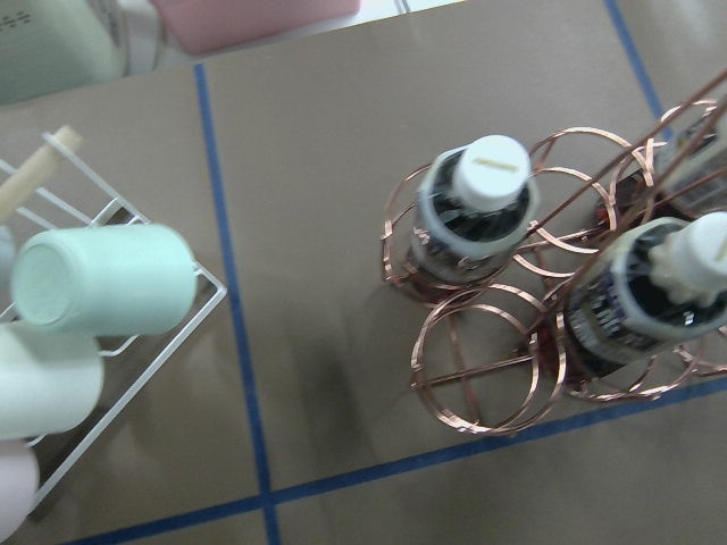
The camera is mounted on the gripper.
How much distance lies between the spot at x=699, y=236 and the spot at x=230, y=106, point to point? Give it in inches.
Approximately 16.0in.
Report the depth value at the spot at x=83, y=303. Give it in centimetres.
Around 29.7cm.
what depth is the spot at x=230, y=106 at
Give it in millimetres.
493mm or so.
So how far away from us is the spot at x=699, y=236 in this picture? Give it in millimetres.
The spot at x=699, y=236 sits about 220mm away.
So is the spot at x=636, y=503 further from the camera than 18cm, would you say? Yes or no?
yes
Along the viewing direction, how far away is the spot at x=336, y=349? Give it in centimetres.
Roughly 43.0cm.
